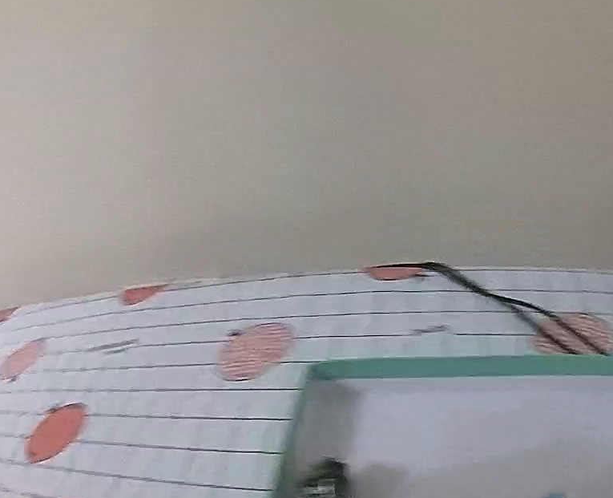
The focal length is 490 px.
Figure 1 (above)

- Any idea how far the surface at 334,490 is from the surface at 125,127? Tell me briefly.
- Best guess: 39.9 centimeters.
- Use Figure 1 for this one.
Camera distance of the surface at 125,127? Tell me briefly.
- Approximately 47.1 centimeters.
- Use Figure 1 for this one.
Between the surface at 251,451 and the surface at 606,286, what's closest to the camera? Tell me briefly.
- It looks like the surface at 251,451 is nearer.
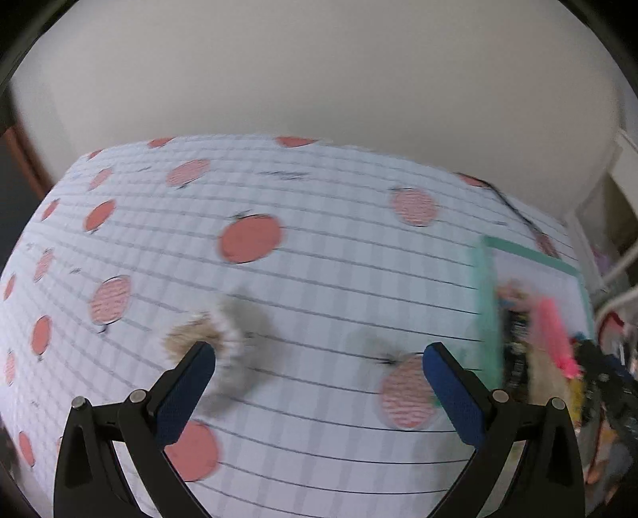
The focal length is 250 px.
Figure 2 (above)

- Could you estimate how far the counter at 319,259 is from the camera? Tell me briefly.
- 23.6 centimeters or so.
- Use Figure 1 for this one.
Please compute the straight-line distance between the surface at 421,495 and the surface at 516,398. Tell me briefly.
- It's about 9.8 centimeters.
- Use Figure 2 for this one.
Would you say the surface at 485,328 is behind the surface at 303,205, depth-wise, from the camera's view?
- No.
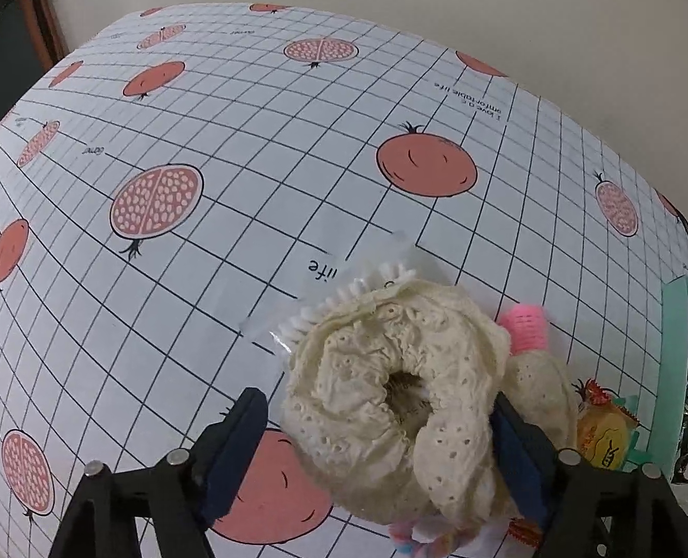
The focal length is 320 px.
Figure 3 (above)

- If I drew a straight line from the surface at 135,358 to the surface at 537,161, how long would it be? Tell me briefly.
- I get 31.1 centimeters.
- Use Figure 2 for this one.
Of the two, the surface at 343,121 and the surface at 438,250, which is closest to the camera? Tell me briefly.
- The surface at 438,250 is nearer the lens.
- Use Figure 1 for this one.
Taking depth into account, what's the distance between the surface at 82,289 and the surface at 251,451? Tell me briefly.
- About 38.9 centimeters apart.
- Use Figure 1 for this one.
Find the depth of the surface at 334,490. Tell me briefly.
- It's 24.4 centimeters away.
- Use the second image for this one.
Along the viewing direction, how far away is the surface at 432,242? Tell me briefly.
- Depth: 25.2 centimeters.
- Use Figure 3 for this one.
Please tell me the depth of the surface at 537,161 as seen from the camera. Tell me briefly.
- It's roughly 21.3 centimeters from the lens.
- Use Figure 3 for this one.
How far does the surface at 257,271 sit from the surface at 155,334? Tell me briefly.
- approx 6.4 centimeters
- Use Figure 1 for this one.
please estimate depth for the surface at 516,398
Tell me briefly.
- Depth: 29.4 centimeters.
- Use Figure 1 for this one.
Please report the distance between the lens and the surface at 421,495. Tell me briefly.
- About 24.8 centimeters from the camera.
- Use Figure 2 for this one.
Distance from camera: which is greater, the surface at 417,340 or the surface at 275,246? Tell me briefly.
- The surface at 275,246.
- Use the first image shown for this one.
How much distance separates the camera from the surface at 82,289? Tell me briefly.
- 58.5 centimeters from the camera.
